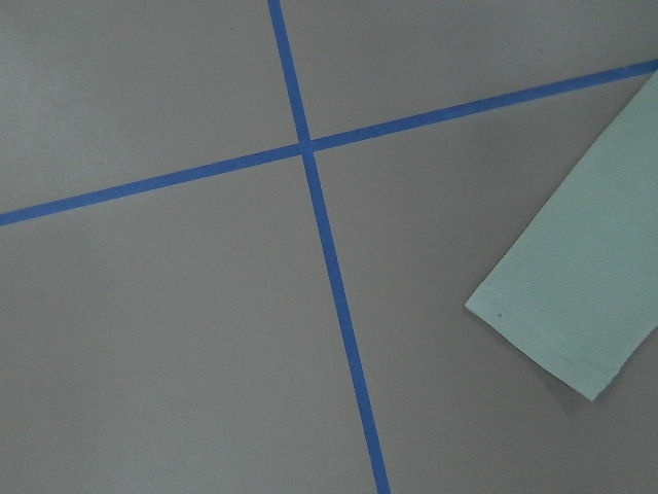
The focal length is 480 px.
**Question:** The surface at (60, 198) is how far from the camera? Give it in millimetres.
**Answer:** 402 millimetres

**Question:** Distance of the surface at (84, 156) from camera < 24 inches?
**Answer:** yep

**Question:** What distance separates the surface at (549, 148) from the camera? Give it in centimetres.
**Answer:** 38.9 centimetres

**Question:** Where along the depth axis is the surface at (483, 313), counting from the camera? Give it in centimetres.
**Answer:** 38.2 centimetres

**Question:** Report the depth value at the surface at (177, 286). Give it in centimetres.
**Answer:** 39.4 centimetres

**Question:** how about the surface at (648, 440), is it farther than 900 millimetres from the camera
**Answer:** nope

